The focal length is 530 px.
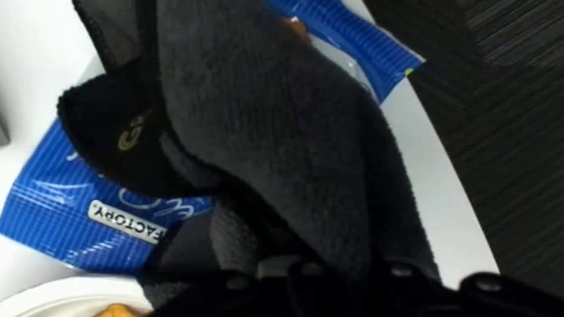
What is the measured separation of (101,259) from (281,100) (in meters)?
0.132

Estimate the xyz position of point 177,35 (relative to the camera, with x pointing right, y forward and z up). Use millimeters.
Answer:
(-30, 152, 36)

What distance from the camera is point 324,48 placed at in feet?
0.907

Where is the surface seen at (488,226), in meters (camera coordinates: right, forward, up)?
(0.445, 1.192, -0.149)

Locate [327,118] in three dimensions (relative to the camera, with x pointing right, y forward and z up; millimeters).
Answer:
(13, 154, 11)

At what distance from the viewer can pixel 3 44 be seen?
243 mm

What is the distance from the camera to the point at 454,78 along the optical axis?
3.768ft

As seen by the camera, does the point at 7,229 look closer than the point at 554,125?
Yes

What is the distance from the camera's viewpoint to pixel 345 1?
11.09 inches

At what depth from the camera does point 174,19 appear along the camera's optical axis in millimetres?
154

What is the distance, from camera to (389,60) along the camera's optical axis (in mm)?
285

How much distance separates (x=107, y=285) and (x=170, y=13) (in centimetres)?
12.3

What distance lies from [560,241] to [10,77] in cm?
125.2

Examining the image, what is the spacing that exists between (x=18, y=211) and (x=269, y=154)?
0.141m

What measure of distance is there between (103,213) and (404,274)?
152 mm

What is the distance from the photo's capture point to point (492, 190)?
1188mm

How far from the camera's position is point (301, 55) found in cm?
16.0

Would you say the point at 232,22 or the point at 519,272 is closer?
the point at 232,22

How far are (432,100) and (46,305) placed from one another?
1032mm

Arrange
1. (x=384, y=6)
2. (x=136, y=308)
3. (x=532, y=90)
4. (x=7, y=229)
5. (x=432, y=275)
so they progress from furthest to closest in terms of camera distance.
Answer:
1. (x=532, y=90)
2. (x=384, y=6)
3. (x=136, y=308)
4. (x=7, y=229)
5. (x=432, y=275)

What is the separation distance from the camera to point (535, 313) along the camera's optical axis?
11.3cm

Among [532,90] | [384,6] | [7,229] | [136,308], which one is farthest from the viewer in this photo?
[532,90]

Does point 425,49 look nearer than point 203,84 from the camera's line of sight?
No
